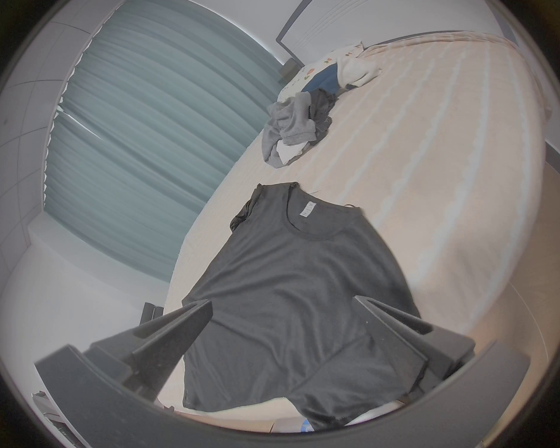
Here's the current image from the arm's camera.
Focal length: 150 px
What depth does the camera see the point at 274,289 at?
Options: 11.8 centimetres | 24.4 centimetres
24.4 centimetres
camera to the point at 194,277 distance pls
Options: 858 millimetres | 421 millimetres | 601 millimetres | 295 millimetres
601 millimetres
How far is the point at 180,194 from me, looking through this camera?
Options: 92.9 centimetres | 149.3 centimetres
149.3 centimetres
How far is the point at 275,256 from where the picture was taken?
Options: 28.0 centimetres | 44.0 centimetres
28.0 centimetres
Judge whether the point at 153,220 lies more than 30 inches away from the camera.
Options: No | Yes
Yes
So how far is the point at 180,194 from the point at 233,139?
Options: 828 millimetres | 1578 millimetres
828 millimetres
